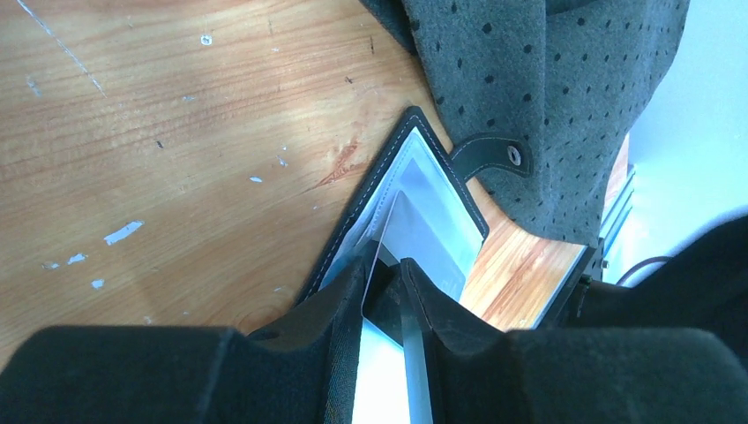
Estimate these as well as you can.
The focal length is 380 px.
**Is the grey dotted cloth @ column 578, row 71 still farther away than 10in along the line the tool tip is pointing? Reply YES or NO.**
NO

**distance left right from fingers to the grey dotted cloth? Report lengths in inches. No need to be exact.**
5in to the right

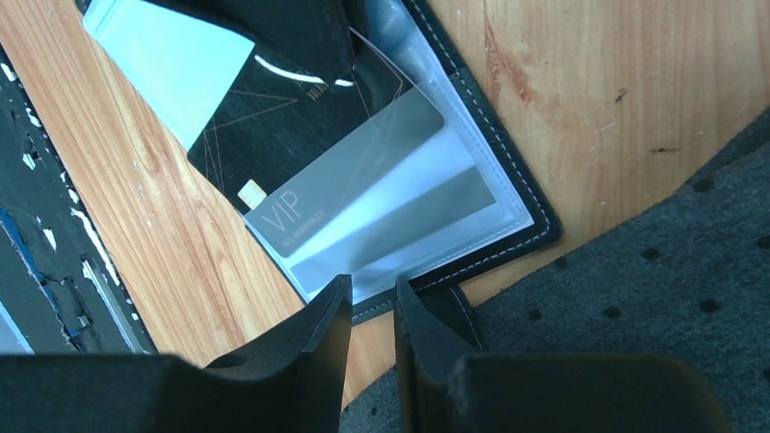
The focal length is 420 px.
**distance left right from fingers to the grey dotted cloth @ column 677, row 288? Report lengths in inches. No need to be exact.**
3in to the right

